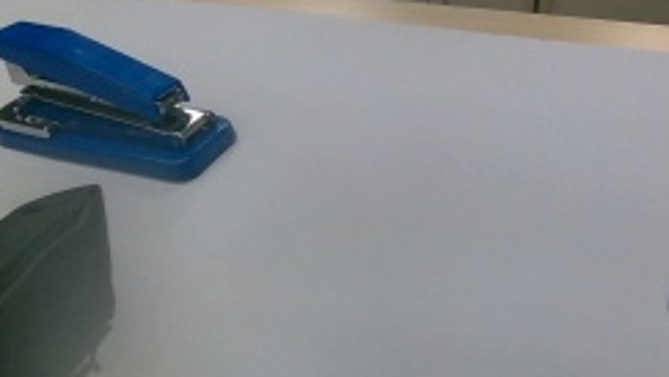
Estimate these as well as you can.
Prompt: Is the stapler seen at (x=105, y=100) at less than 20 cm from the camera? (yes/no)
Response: no

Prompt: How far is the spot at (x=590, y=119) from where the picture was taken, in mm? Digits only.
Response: 306

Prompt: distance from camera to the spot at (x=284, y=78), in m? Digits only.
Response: 0.372

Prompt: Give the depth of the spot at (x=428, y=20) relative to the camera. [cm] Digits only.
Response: 49.0

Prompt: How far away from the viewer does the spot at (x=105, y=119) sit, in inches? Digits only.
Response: 12.0

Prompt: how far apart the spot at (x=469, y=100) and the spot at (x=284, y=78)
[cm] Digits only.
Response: 11.5

